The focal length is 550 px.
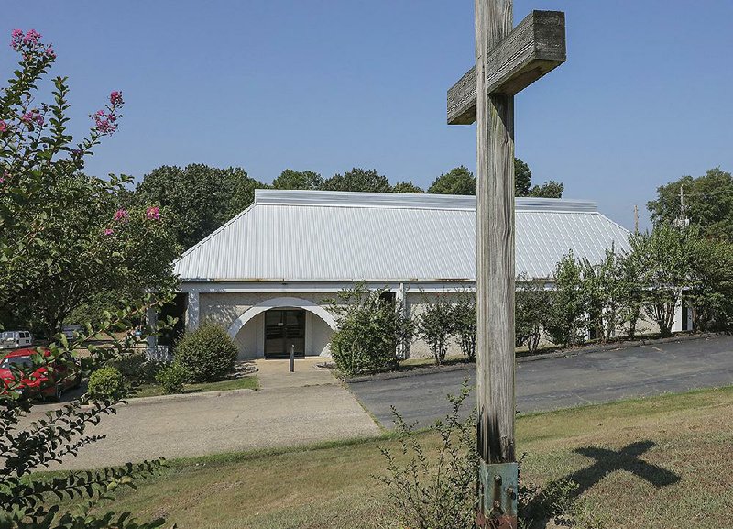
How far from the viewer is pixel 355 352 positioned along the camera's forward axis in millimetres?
16188

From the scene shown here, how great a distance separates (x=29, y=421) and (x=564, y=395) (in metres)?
11.1

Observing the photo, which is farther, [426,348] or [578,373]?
[426,348]

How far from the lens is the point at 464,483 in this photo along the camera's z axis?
150 inches

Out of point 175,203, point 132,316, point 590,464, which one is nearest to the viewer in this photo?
point 132,316

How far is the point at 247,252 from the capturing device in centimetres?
2111

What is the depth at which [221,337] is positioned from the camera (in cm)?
1708

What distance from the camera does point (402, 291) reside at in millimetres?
19906

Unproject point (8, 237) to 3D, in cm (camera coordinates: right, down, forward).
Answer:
(-166, -12, 253)

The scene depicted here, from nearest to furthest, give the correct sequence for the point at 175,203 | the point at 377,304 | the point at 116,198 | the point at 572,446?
the point at 116,198 < the point at 572,446 < the point at 377,304 < the point at 175,203

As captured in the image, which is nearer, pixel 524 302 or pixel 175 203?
pixel 524 302

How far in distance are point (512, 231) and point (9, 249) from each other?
9.31ft

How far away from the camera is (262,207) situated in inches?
928

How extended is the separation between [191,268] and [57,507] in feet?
62.4

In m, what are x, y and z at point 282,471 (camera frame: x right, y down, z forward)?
(-1.18, 2.91, 7.69)

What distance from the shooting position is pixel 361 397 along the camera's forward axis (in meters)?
13.4

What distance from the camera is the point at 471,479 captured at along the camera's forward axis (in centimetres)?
384

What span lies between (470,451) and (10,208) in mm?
3221

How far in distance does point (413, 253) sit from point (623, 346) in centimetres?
847

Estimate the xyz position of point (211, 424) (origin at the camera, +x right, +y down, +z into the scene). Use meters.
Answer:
(-3.17, 3.28, 11.16)

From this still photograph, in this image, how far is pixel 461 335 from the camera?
17.7 meters

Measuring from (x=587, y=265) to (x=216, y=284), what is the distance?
42.4 ft

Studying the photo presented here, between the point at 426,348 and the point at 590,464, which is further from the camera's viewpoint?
the point at 426,348
